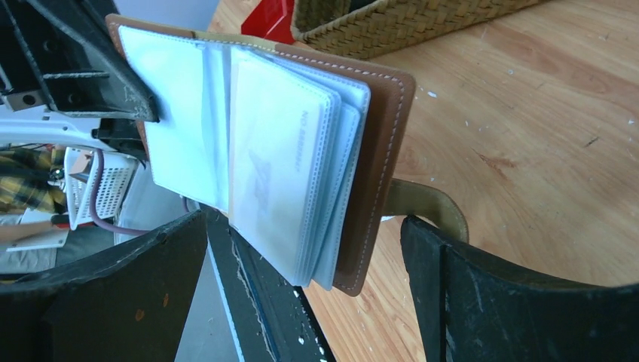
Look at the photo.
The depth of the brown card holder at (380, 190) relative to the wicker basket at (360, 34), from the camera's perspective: closer.
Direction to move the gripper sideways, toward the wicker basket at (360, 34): right.
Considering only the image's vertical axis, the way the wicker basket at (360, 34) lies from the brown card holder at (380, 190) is up.
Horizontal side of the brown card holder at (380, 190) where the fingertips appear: left
